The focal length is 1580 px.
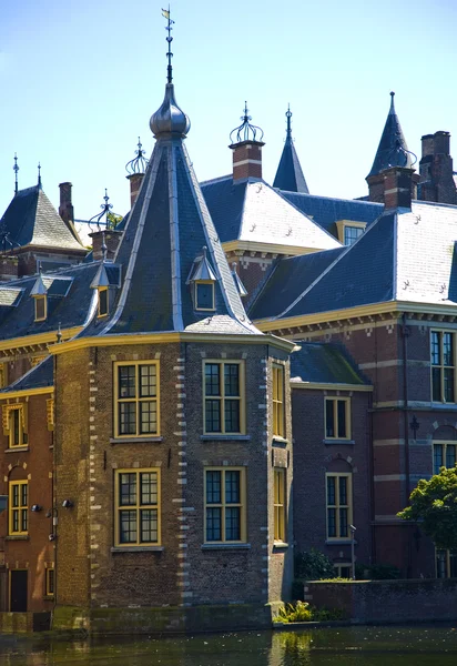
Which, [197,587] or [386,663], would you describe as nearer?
[386,663]

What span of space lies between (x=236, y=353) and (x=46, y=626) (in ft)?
32.6

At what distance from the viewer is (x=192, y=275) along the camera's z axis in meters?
47.5

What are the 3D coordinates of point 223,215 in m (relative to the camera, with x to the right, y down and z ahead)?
(-0.21, -4.82, 65.25)

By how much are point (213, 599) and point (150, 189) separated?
12933 millimetres

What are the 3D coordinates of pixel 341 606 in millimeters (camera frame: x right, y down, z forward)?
(3325, 8075, 46750)

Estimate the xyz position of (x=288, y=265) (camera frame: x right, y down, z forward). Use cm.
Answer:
(243, -269, 6356)

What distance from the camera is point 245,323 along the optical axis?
48.3 metres

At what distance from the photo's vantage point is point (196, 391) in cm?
4628

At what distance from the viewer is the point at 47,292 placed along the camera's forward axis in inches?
2534

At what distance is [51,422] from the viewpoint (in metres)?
52.5

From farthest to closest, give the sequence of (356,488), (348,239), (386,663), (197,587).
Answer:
1. (348,239)
2. (356,488)
3. (197,587)
4. (386,663)

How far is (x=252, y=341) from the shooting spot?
154ft

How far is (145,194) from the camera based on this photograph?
4941 cm

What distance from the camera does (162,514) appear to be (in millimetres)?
45781

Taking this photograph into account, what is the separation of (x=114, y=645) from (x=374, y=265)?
67.3ft

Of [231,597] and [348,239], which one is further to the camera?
[348,239]

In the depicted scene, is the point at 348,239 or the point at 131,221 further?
the point at 348,239

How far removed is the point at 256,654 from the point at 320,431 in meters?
15.4

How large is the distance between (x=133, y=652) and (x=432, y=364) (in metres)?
19.3

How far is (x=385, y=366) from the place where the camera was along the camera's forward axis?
180 feet

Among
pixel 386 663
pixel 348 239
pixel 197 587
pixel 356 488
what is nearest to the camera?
pixel 386 663

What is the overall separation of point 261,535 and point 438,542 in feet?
23.5
